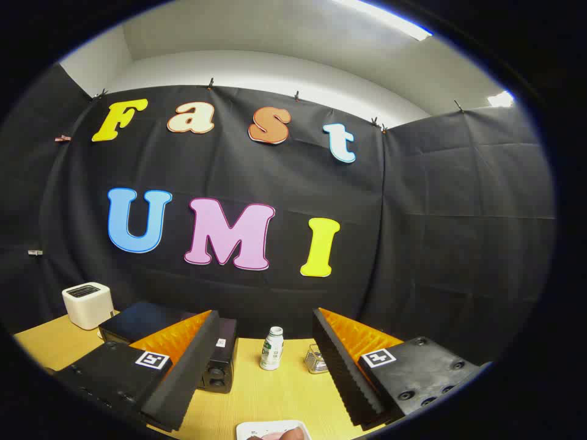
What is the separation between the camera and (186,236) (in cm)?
71.7

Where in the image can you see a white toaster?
[85,304]

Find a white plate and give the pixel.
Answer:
[263, 427]

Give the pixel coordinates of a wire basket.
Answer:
[315,359]

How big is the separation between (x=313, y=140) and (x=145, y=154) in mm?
816

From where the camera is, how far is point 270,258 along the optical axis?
2.690 ft

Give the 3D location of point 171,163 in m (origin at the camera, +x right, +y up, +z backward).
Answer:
(-0.515, 0.289, -0.717)

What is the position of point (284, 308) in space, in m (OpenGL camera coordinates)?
(-0.030, -0.457, -0.818)

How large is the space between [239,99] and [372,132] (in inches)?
32.32

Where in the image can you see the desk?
(251, 397)

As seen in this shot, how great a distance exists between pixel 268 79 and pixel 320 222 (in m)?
1.060

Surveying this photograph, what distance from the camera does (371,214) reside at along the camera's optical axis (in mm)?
1022

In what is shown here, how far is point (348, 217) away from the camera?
38.00 inches

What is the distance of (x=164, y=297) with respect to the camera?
65.5 cm

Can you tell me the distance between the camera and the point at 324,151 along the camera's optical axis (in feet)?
3.161

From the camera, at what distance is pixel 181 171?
73.0 centimetres

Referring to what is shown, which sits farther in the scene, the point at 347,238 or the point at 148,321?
the point at 347,238

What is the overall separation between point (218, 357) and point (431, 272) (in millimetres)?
933

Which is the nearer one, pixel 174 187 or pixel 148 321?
pixel 148 321

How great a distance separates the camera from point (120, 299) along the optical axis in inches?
22.47

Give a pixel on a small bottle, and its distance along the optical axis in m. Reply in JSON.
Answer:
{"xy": [272, 348], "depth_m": 0.452}

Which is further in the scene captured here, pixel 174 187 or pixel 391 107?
pixel 391 107
